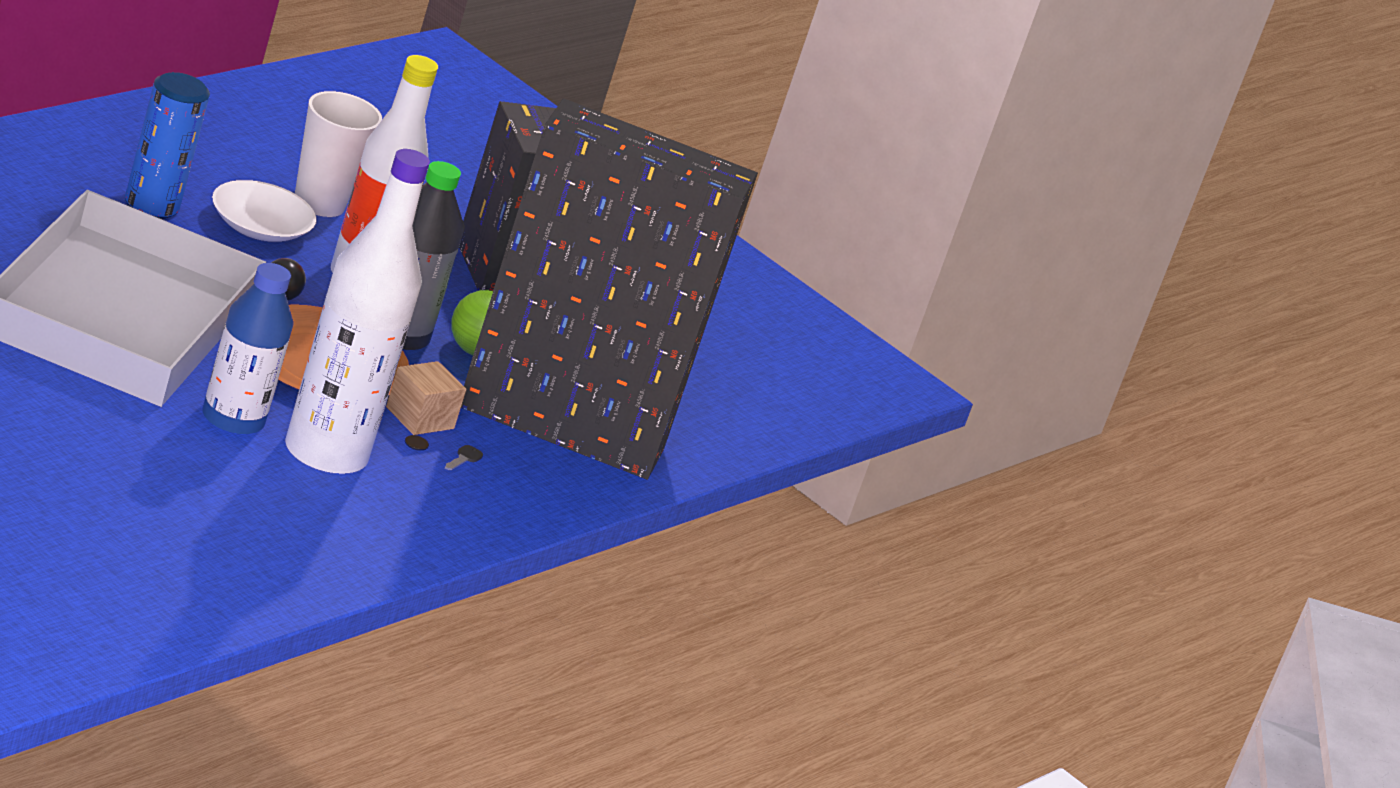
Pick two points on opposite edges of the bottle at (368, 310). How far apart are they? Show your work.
Actual size ≈ 7.4 cm
Endpoints: (326, 298), (409, 322)
Size in pixels = √((409 - 326)² + (322 - 298)²) = 86 px
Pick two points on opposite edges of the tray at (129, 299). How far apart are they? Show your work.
Actual size ≈ 19.6 cm
Endpoints: (20, 255), (221, 337)
Size in pixels = √((221 - 20)² + (337 - 255)²) = 217 px
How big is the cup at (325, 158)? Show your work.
Actual size ≈ 11.3 cm
Endpoints: (307, 202), (351, 95)
Size in pixels = √((351 - 307)² + (202 - 95)²) = 116 px
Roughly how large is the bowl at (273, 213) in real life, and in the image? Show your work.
Actual size ≈ 9.9 cm
Endpoints: (213, 198), (314, 224)
Size in pixels = √((314 - 213)² + (224 - 198)²) = 104 px
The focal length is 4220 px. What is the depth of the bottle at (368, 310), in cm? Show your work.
Depth = focal length × actual size / size in pixels = 4220 × 7.4 / 86 = 363.1 cm
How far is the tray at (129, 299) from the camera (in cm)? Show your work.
Depth = focal length × actual size / size in pixels = 4220 × 19.6 / 217 = 381.2 cm
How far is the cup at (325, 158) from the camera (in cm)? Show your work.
Depth = focal length × actual size / size in pixels = 4220 × 11.3 / 116 = 411.1 cm
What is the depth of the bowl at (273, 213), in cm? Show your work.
Depth = focal length × actual size / size in pixels = 4220 × 9.9 / 104 = 401.7 cm
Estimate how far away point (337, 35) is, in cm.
649.7
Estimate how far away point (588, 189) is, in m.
3.73
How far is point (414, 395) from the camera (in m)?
3.78
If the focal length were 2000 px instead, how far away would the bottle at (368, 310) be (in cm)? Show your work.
Depth = focal length × actual size / size in pixels = 2000 × 7.4 / 86 = 172.1 cm
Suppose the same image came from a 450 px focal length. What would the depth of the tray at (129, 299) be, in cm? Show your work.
Depth = focal length × actual size / size in pixels = 450 × 19.6 / 217 = 40.6 cm
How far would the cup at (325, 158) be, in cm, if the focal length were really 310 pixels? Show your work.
Depth = focal length × actual size / size in pixels = 310 × 11.3 / 116 = 30.2 cm
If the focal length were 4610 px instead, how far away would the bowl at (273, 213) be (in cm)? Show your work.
Depth = focal length × actual size / size in pixels = 4610 × 9.9 / 104 = 438.8 cm
